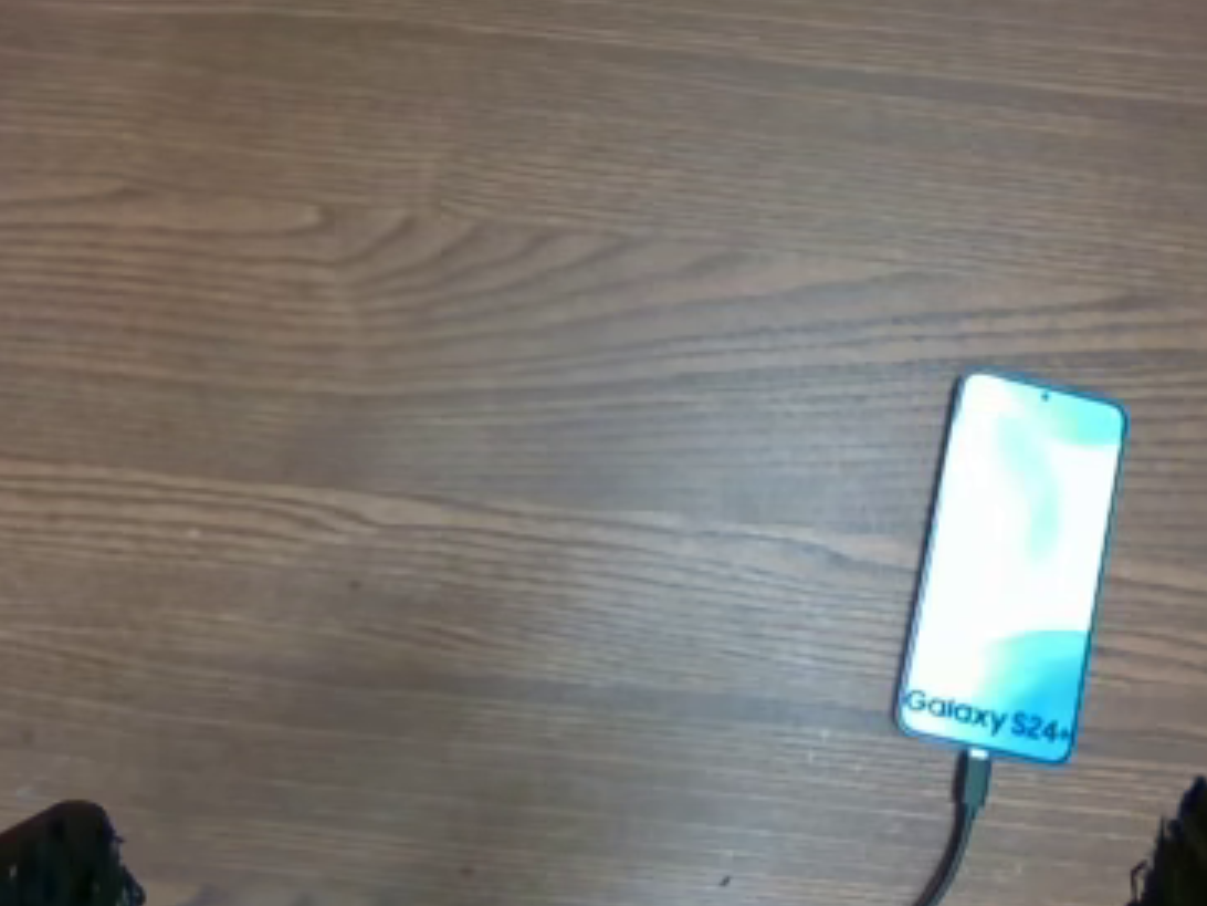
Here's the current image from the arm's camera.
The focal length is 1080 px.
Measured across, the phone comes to 0.07 meters.
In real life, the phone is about 0.16 meters long.
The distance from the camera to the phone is 0.46 meters.
